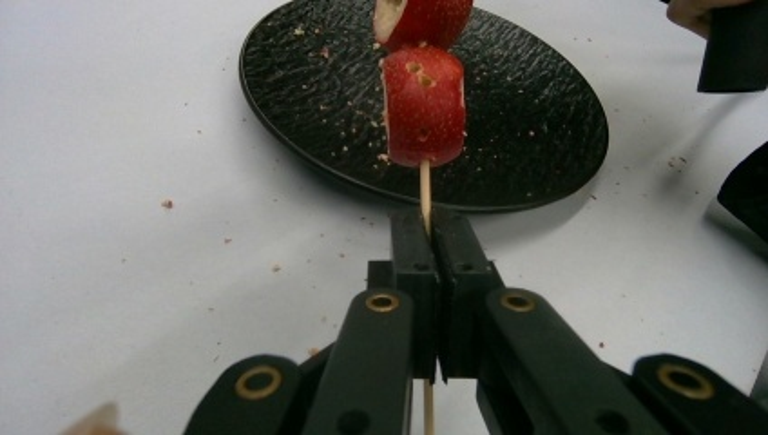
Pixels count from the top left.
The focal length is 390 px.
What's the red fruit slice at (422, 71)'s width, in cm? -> My estimate is 1.9 cm.
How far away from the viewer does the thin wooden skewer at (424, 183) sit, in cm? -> I'd estimate 10.5 cm.
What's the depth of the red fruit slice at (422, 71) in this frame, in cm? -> 9.2 cm.
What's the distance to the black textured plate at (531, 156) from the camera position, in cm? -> 20.7 cm from the camera.
